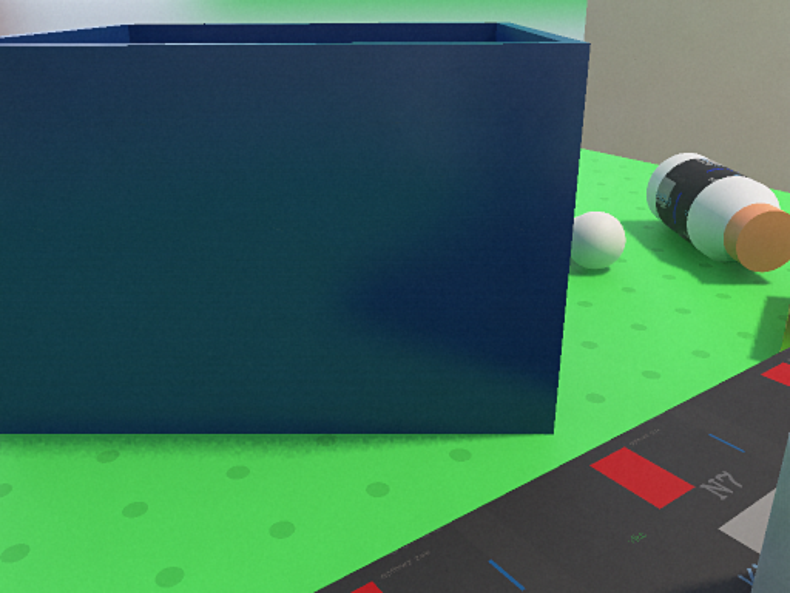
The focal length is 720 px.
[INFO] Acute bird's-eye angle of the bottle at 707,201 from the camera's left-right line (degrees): 88 degrees
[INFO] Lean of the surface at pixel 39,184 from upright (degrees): 0 degrees
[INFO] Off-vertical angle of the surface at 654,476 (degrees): 90 degrees
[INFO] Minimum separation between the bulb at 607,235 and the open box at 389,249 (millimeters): 22 mm
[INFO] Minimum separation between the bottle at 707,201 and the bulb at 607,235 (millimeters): 36 mm
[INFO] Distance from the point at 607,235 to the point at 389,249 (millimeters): 176 mm
